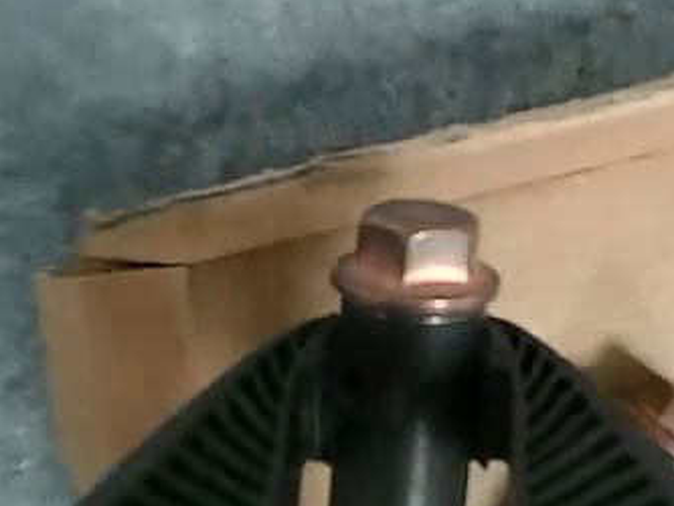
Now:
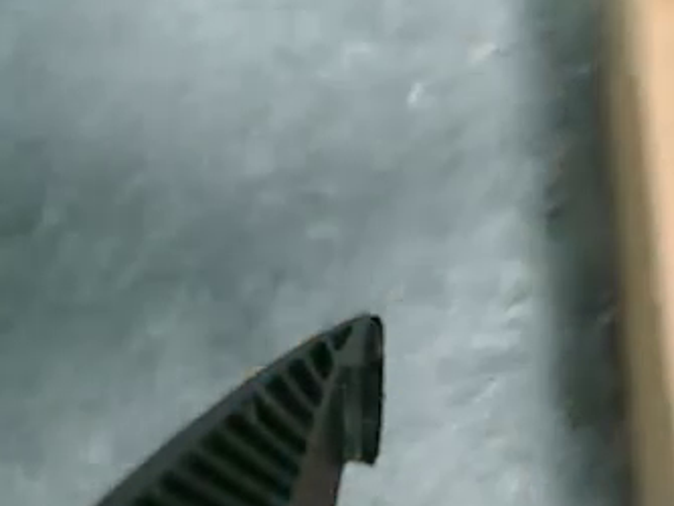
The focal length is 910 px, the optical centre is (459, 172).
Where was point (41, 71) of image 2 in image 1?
out of view
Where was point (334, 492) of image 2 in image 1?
on the gripper
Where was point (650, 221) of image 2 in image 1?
out of view
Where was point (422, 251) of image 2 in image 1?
out of view
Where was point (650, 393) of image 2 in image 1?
out of view
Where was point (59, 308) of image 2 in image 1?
out of view
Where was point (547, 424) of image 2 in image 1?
out of view
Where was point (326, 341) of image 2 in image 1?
on the gripper
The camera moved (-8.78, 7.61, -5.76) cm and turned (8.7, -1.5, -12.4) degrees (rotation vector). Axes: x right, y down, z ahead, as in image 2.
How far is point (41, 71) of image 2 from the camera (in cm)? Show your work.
Same point in image 1: out of view, so can't triangulate
Depth by eye ≈ 20.9 cm
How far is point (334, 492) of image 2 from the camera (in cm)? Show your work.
Same point in image 1: it moves with the camera, so can't triangulate
Depth by eye ≈ 11.0 cm
